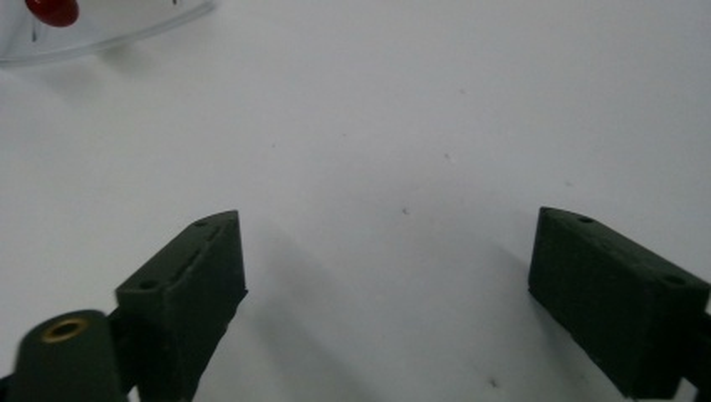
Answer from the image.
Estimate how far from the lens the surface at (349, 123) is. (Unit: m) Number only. 0.140
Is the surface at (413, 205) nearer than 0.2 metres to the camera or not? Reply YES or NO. YES
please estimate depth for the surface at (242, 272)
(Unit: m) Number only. 0.088
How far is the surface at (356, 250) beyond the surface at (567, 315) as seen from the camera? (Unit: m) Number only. 0.037
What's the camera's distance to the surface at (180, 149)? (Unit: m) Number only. 0.144
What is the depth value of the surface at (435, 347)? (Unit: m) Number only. 0.097
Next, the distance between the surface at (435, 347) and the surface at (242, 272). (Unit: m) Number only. 0.054
